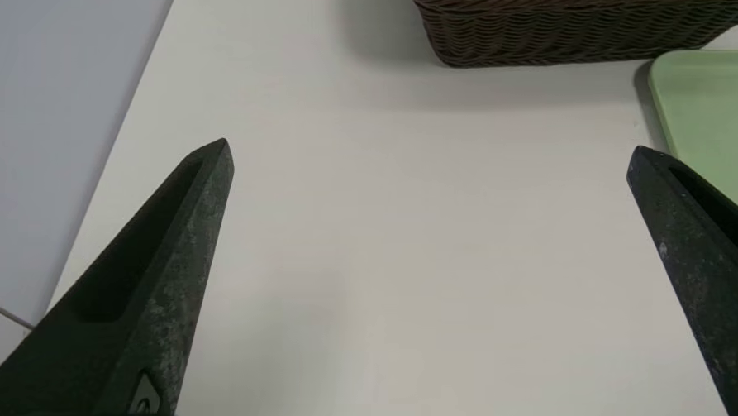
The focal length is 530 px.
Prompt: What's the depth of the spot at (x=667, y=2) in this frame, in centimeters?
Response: 33.7 cm

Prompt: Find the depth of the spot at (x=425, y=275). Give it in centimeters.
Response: 34.7 cm

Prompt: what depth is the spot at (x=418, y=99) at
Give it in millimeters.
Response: 426 mm

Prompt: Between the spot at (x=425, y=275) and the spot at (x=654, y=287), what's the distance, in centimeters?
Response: 14.5 cm

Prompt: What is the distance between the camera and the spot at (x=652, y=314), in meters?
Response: 0.323 m

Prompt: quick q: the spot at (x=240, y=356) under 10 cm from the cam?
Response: no

